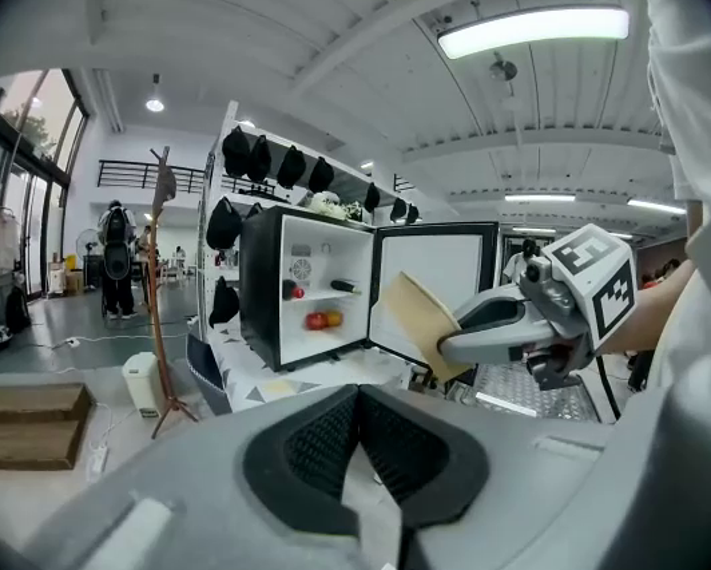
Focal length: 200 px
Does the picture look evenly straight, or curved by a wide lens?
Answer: Curved by a wide lens
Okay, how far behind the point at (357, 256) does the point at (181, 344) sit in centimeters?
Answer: About 89.3 cm
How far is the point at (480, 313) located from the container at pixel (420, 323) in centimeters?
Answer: About 6.7 cm
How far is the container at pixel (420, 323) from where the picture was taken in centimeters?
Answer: About 20.4 cm
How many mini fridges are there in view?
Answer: There is one mini fridge.
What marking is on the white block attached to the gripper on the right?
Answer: Black and white square tag markers
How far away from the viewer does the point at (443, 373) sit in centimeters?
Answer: About 18.3 cm
